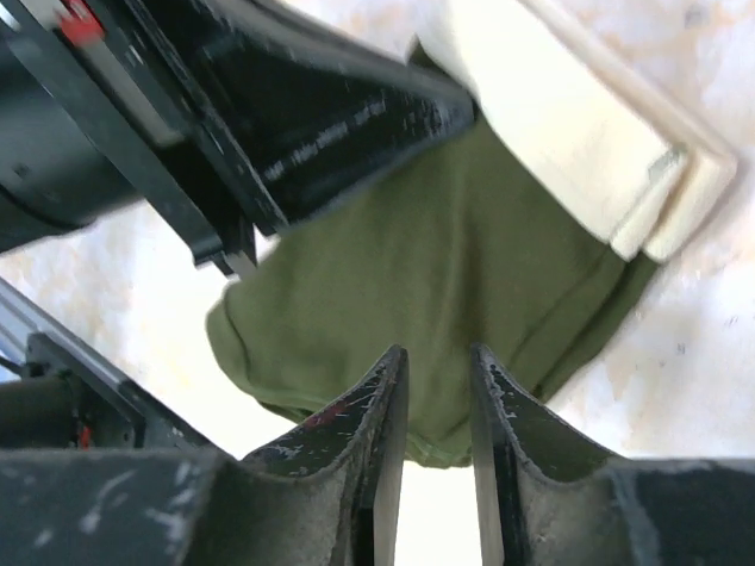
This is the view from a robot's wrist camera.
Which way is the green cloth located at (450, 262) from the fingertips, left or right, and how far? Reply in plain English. Centering the tool tip on the green cloth calls for a sideways translation of 0.3 centimeters to the right.
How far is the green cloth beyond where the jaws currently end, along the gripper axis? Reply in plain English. In the gripper's forward direction, the gap from the tips to the green cloth measures 5.7 centimeters.
